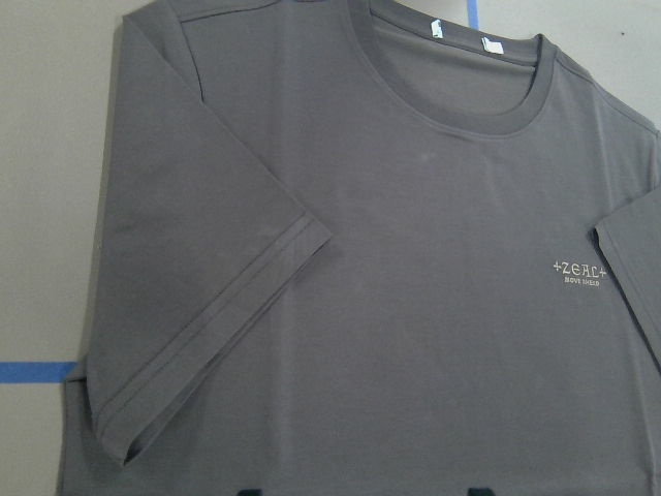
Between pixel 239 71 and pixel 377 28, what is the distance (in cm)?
12.1

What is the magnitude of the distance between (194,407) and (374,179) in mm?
184

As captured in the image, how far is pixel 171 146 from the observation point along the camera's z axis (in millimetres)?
286

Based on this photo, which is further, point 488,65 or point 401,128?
point 488,65

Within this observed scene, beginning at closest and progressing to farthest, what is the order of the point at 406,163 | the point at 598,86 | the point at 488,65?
the point at 406,163, the point at 488,65, the point at 598,86

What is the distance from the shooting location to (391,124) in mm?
348

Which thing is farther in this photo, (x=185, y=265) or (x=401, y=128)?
(x=401, y=128)

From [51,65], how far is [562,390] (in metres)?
0.39

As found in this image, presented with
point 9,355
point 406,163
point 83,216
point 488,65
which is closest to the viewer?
point 9,355

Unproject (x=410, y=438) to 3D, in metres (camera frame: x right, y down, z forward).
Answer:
(0.049, 0.116, 0.296)

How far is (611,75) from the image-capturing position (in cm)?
45.8

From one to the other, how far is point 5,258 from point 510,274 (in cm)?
31.8

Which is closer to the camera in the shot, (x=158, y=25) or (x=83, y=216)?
(x=83, y=216)

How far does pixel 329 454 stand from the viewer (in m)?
0.28

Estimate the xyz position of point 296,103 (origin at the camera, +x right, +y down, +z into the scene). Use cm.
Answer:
(-2.3, -9.9, 32.4)

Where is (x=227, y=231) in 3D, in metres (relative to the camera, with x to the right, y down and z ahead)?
(-0.061, -0.011, 0.285)

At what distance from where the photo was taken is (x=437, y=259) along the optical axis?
0.33 meters

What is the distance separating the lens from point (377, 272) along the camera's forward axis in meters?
0.32

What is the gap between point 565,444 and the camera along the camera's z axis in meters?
0.34

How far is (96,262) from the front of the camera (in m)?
0.26

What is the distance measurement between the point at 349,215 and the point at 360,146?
0.173 feet

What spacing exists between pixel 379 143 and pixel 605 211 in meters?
0.22

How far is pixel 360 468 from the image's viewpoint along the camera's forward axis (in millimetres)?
281
